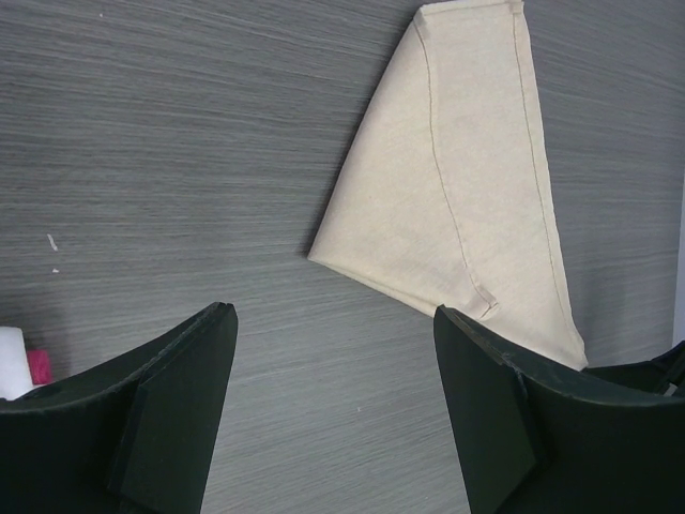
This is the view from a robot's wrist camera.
How far is pixel <448, 379> beyond pixel <86, 467> as seen from the camera? I need it in cm. About 6.6 cm.
I'm checking: pixel <319, 210> further than 10 cm from the camera? (yes/no) Yes.
closest to cam between pixel <311, 364> and pixel <579, 53>? Pixel <311, 364>.
At what distance from the camera does pixel <302, 214> appear? I need it in cm. About 34.2 cm.
How far off is pixel <376, 441> from whoever took this picture? I need it in cm. About 39.7 cm.
